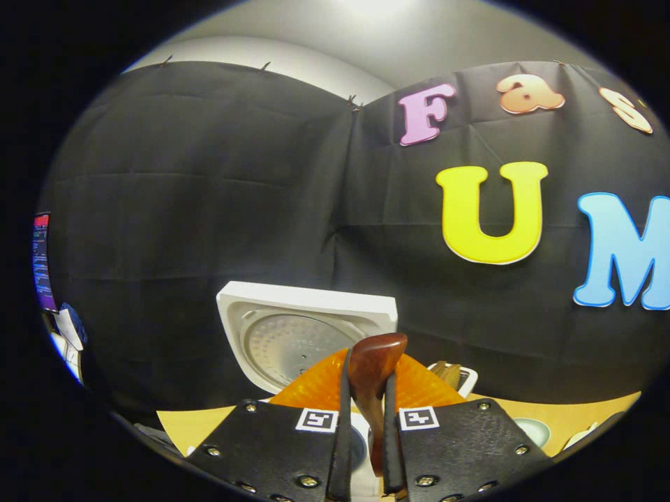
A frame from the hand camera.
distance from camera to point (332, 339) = 244 millimetres
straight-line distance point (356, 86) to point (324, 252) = 1260 millimetres
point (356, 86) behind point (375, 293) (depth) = 330 millimetres
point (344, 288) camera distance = 906 millimetres
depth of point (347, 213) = 942 millimetres
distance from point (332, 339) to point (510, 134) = 719 millimetres
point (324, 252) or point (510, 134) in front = Point (510, 134)
